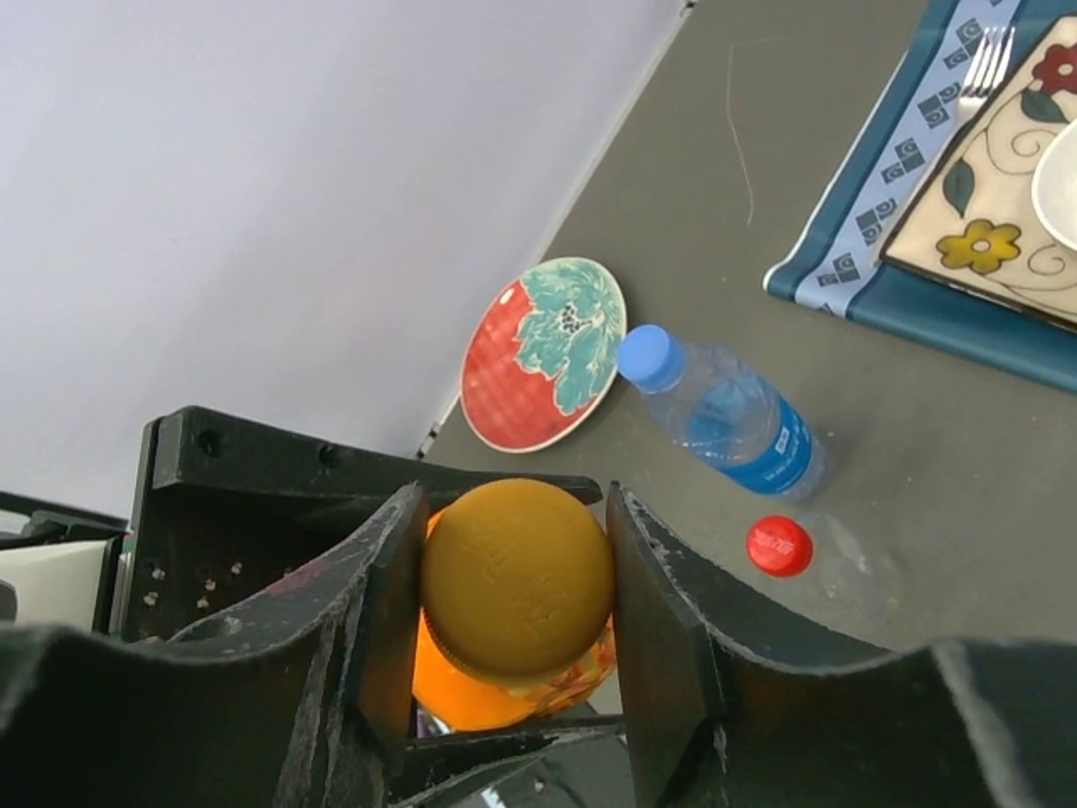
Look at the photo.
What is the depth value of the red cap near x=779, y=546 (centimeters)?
32.6 centimetres
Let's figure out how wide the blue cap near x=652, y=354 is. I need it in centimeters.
3.6 centimetres
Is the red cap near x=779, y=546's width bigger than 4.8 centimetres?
no
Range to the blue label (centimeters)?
42.4 centimetres
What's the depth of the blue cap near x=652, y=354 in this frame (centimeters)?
34.2 centimetres
